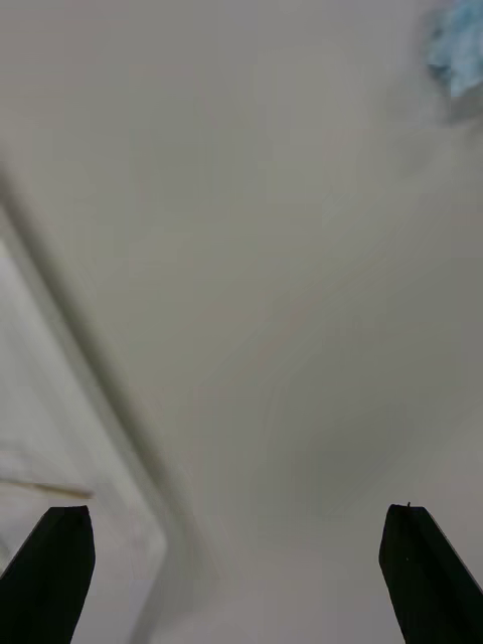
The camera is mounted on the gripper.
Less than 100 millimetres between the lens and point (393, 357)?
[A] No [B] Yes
A
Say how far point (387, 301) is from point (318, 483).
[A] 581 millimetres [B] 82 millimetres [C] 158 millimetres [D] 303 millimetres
C
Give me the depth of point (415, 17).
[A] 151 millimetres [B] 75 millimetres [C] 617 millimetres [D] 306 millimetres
D
